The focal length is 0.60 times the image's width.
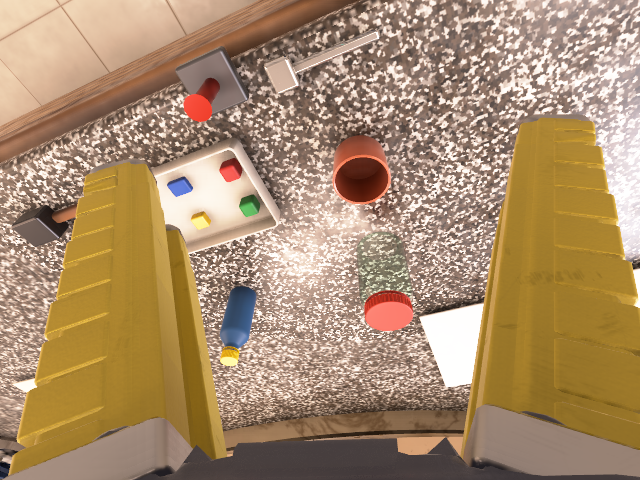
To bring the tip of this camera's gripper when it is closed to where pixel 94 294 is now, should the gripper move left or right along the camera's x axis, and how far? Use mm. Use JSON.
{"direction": "left", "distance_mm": 54}

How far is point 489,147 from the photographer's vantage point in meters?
0.486

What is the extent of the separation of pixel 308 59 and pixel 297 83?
2.7cm

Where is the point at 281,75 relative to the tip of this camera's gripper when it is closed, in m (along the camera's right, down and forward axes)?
(-0.045, -0.158, 0.275)

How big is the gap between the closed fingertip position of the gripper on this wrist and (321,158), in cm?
36.6

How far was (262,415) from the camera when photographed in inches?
38.81

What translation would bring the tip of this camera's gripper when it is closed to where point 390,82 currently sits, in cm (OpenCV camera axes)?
(7.4, -15.7, 29.1)

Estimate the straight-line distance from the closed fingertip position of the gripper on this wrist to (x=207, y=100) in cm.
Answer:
28.3

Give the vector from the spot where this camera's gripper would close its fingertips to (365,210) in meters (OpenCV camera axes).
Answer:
(0.060, -0.023, 0.409)

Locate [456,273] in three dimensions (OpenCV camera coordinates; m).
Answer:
(0.221, 0.054, 0.634)

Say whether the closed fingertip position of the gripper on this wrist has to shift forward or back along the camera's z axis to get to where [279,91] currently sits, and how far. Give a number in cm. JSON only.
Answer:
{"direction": "forward", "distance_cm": 28.6}

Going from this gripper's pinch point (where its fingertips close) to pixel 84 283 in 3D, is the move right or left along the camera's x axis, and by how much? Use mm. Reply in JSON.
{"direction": "left", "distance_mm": 58}

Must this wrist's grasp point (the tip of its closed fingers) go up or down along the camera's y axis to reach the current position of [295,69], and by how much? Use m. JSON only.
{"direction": "up", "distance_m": 0.165}

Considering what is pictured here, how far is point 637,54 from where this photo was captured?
1.351 ft

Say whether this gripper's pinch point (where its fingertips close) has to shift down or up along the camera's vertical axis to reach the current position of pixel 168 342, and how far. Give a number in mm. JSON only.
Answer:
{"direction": "down", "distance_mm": 40}

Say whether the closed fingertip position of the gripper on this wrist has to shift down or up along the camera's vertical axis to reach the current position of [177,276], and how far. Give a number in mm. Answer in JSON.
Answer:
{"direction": "down", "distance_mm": 31}

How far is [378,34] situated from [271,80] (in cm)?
12.1

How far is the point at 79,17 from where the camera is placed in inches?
46.20

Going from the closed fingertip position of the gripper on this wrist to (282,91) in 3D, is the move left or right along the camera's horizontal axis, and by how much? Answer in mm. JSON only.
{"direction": "left", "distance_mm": 46}
